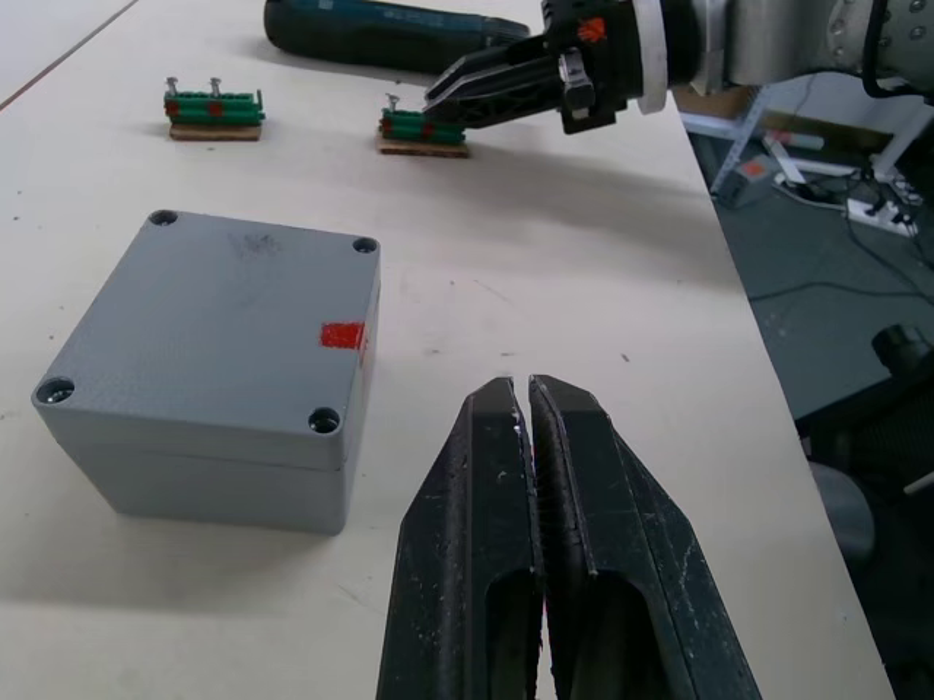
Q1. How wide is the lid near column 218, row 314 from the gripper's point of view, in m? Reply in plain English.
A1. Width-wise, the lid near column 218, row 314 comes in at 0.071 metres.

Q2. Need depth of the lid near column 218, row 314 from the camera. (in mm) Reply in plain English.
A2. The camera is separated from the lid near column 218, row 314 by 153 millimetres.

